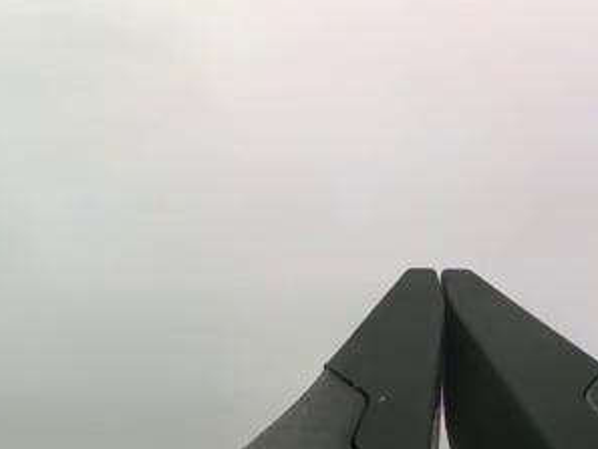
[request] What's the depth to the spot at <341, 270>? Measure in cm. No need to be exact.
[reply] 96 centimeters
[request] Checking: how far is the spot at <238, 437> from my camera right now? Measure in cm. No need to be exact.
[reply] 106 centimeters
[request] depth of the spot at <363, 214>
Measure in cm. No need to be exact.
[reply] 93 centimeters
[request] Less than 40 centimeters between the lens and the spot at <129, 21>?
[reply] No
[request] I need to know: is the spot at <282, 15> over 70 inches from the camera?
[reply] No
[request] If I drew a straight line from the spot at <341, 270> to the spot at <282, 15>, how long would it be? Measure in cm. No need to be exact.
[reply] 31 centimeters
